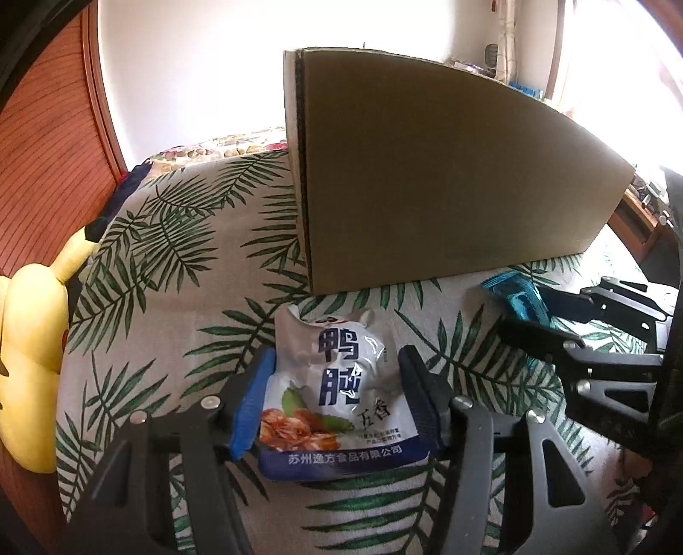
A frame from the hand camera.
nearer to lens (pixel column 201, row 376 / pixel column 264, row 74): pixel column 201, row 376
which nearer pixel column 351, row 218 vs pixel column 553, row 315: pixel column 351, row 218
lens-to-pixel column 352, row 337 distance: 0.11 m
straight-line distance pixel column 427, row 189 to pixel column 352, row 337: 0.07 m
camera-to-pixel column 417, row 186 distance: 0.10 m
